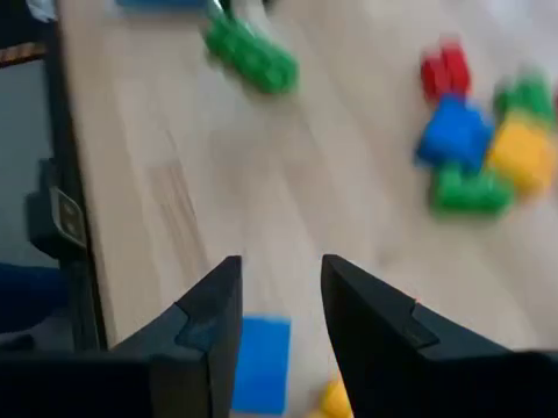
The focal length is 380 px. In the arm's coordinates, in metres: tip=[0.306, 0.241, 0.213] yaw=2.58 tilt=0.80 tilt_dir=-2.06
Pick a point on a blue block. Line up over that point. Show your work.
Blue block: at (260, 360)
Where the gripper would land: (286, 342)
Gap right in the image ≈ -0.019 m
Gap up in the image ≈ -0.013 m
Image right, in the arm's axes = (cos(yaw), sin(yaw)) = (cos(2.58), sin(2.58)) = (-0.846, 0.533)
Image up, in the arm's axes = (-sin(yaw), cos(yaw)) = (-0.533, -0.846)
Move = gap right * image right + gap up * image up = -0.019 * (-0.846, 0.533) + (-0.013) * (-0.533, -0.846) = (0.023, 0.001) m
Goal = tip + move = (0.306, 0.241) + (0.023, 0.001) = (0.329, 0.242) m
Length of the move = sqrt(0.023^2 + 0.001^2) = 0.023 m
Lined up to begin with (within 0.02 m)? 0.023 >= 0.02, so no
